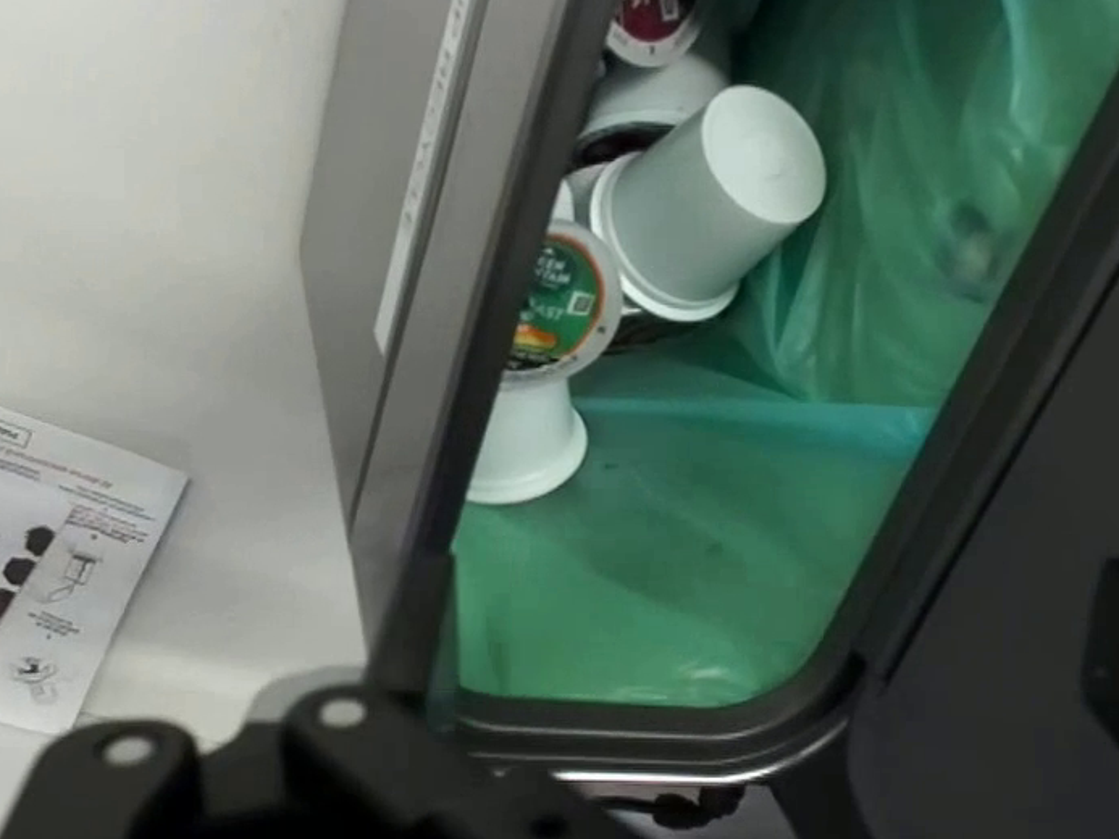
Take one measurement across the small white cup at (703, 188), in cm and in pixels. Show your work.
Physical size: about 3.9 cm
Edge pixels: (668, 134), (753, 266)
Apparent size = sqrt((753 - 668)^2 + (266 - 134)^2) = 157 px
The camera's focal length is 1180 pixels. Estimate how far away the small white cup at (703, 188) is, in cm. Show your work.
Depth = focal length * physical size / apparent size = 1180 * 3.9 / 157 = 29.3 cm
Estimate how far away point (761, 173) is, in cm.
28.7
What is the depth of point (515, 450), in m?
0.323
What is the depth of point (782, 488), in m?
0.288
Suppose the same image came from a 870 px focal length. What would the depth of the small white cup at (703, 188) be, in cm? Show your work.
Depth = focal length * physical size / apparent size = 870 * 3.9 / 157 = 21.6 cm
